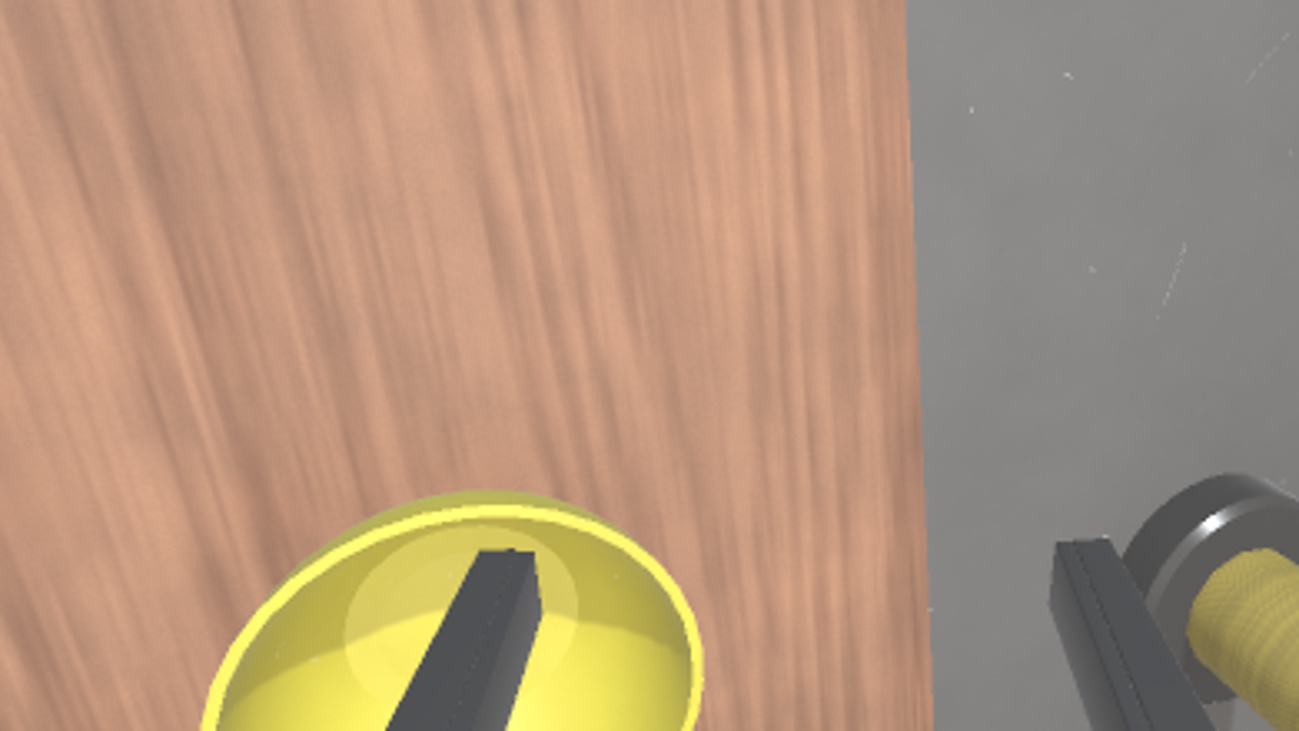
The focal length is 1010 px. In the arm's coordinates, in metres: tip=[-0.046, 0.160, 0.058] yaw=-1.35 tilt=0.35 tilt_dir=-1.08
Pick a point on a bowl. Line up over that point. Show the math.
Bowl: pixel (373, 632)
Spot straight below the gripper: (601, 263)
Gap right in the picture ≈ -0.070 m
Gap up in the picture ≈ -0.097 m
Picture right, in the arm's axes = (cos(yaw), sin(yaw)) = (cos(-1.35), sin(-1.35)) = (0.219, -0.976)
Picture up, in the arm's axes = (-sin(yaw), cos(yaw)) = (0.976, 0.219)
Move = gap right × picture right + gap up × picture up = -0.070 × (0.219, -0.976) + (-0.097) × (0.976, 0.219) = (-0.110, 0.047) m
New position = tip + move = (-0.046, 0.160) + (-0.110, 0.047) = (-0.156, 0.207) m
Distance to move = √((-0.110)² + 0.047²) = 0.120 m
Already lined up (within 0.02 m)? 0.120 ≥ 0.02, so no
